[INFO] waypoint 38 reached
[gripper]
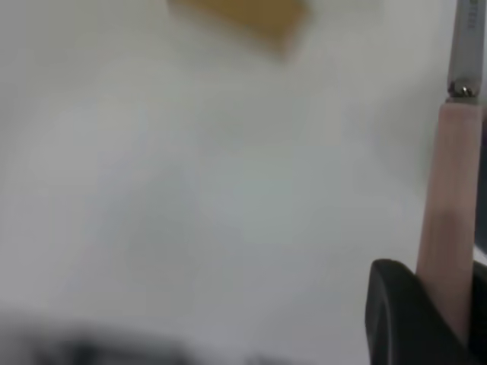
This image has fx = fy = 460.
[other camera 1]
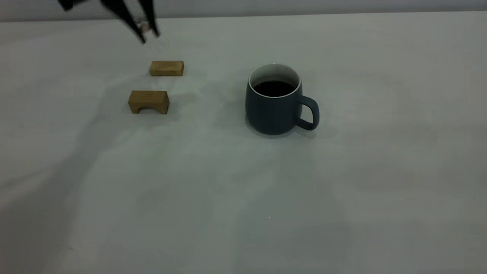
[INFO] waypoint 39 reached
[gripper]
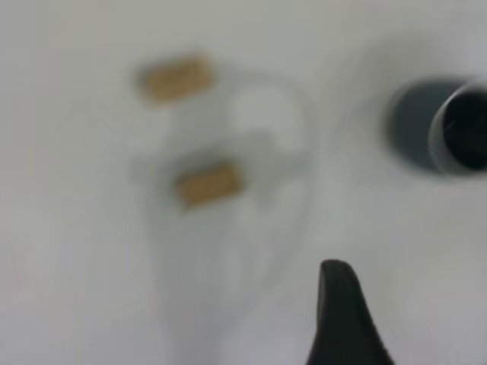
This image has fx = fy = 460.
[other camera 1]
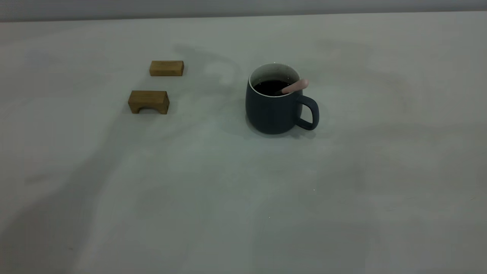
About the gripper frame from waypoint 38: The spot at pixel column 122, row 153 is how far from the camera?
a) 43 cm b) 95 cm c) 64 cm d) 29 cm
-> d
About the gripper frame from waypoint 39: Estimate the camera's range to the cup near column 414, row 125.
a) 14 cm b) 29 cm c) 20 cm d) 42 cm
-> d
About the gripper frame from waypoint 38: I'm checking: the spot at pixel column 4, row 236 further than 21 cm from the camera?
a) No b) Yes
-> b
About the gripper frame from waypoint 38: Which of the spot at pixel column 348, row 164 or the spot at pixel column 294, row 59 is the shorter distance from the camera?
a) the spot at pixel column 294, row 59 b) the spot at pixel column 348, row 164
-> a
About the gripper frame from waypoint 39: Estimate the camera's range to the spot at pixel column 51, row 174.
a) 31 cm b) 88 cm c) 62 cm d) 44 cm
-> d
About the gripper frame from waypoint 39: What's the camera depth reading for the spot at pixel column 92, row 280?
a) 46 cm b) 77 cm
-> a
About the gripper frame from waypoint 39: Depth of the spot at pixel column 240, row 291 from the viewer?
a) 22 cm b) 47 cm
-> b
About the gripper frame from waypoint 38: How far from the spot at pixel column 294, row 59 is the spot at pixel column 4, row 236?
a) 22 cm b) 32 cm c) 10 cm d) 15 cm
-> a
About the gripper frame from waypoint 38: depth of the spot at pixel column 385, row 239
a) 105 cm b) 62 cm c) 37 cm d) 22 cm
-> c
